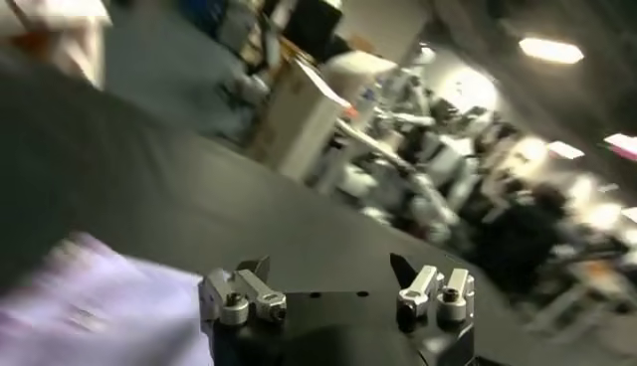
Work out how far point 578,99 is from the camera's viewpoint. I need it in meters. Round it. 4.6
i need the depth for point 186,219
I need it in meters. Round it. 0.4
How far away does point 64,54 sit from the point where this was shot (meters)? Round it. 0.9
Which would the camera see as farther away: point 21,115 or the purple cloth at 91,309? point 21,115
